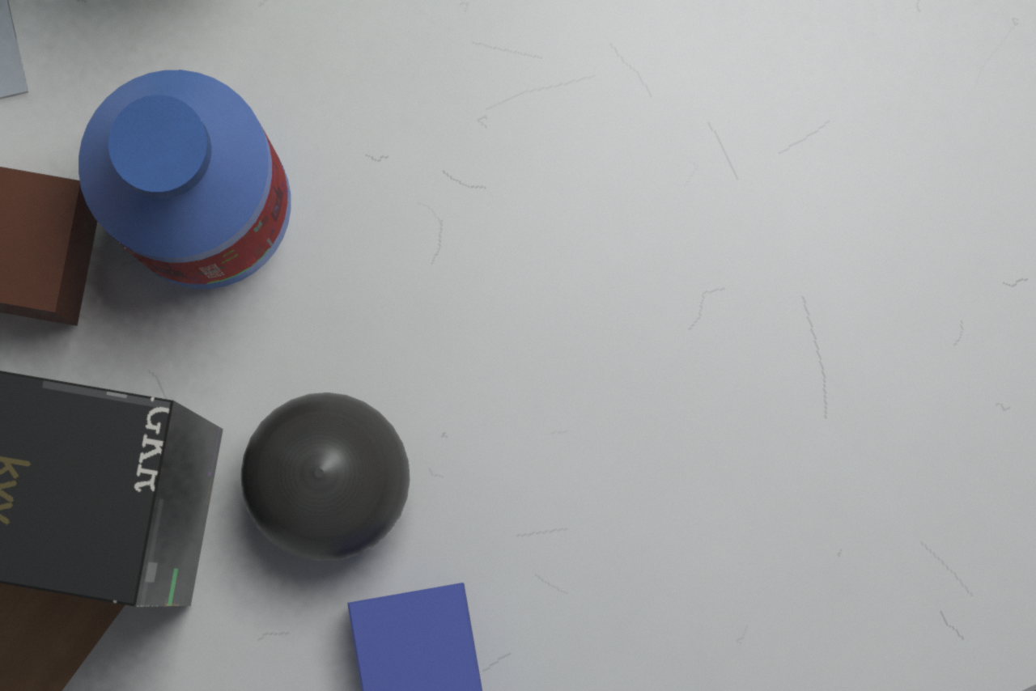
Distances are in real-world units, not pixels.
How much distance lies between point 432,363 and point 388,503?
0.223ft

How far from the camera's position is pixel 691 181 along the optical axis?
3.068 ft

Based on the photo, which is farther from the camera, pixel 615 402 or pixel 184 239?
pixel 615 402

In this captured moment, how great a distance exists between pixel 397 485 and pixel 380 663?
6.1 centimetres

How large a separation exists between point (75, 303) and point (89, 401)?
13.3 cm

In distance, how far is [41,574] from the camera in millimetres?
788

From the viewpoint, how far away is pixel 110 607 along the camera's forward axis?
921 mm

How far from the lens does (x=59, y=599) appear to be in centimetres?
92.1

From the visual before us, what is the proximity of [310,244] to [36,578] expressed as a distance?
192 mm

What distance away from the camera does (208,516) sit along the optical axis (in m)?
0.92

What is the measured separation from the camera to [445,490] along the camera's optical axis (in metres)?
0.93

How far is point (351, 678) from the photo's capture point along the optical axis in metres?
0.92

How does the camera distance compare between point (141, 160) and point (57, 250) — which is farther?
point (57, 250)

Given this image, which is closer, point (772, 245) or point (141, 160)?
point (141, 160)

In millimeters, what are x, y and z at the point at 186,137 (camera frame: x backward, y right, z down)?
(-813, -101, -63)

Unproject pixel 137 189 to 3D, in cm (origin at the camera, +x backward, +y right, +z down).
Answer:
(-81.6, -11.6, -4.8)

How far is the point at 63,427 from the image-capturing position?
2.597 feet
